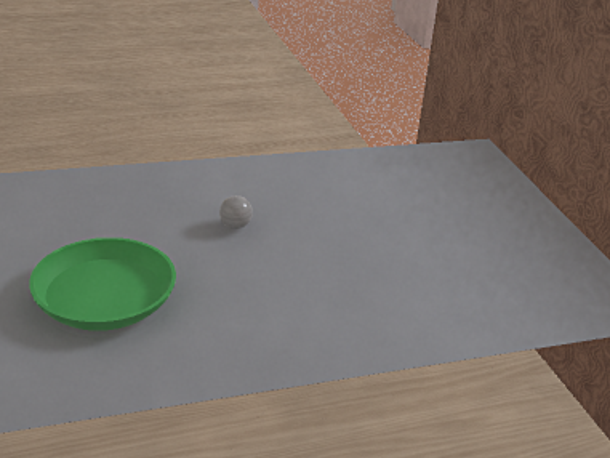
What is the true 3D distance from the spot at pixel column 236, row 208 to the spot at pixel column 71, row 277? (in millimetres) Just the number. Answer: 136
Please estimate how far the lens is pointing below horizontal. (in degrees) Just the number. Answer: 33
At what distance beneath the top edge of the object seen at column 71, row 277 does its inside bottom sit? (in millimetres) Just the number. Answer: 13
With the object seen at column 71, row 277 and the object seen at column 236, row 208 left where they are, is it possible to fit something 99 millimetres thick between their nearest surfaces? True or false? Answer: False.
